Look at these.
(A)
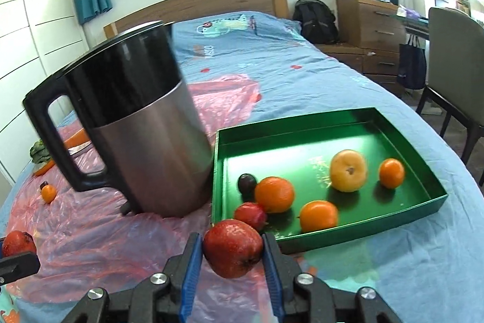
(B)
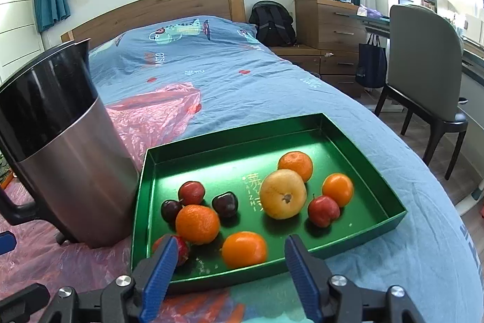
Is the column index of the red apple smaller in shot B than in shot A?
no
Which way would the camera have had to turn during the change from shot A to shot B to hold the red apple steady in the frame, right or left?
right
